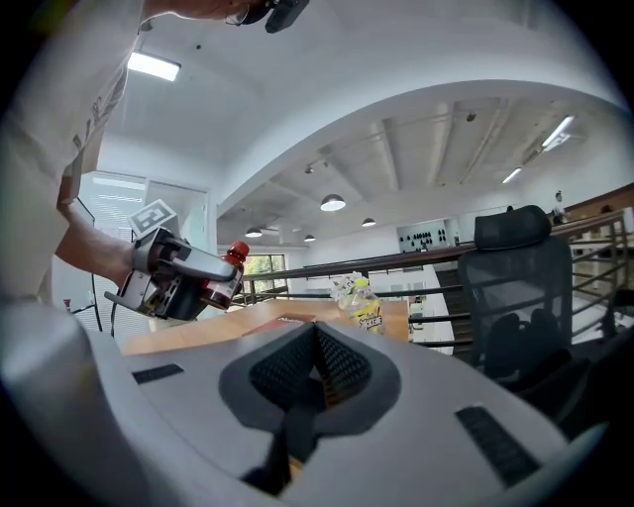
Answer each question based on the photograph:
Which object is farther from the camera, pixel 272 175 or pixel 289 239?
pixel 289 239

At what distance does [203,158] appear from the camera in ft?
6.183

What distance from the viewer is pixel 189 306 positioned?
171mm

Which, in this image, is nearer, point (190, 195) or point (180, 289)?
point (180, 289)

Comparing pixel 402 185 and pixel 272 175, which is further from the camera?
pixel 402 185

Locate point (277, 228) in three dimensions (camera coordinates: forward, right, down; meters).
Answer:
(5.658, -1.592, -0.880)

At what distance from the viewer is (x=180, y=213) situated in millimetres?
1853

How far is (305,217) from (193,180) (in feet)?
16.839

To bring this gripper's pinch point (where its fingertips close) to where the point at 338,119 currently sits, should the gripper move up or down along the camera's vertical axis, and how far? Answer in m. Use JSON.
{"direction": "up", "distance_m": 1.137}

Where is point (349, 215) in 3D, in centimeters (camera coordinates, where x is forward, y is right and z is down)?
(667.1, 138.3, -162.7)

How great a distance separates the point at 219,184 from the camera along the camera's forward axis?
83.80 inches

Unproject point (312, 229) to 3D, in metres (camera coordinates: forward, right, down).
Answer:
(7.445, -0.320, -1.088)

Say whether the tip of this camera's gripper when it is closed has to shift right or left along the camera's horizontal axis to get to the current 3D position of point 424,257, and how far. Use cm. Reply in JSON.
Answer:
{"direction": "right", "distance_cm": 61.7}

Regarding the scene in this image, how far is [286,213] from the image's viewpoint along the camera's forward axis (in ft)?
20.199

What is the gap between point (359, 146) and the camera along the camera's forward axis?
316.3 centimetres

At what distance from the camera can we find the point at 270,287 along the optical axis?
6638 millimetres

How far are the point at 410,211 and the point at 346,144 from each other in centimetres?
418.4

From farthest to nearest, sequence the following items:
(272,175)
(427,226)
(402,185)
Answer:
(427,226), (402,185), (272,175)

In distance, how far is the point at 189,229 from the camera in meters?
1.984

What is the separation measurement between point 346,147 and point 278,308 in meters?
3.642

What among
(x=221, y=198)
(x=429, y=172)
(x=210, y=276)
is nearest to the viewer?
(x=210, y=276)

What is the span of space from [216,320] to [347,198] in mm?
5870

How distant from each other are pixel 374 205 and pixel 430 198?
7.710 ft

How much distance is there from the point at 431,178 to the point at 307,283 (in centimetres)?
699.8

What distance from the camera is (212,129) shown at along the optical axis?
183.1cm

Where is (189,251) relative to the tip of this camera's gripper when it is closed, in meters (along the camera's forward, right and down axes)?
(0.046, -0.154, -0.053)

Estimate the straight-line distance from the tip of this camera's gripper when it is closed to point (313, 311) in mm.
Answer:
716
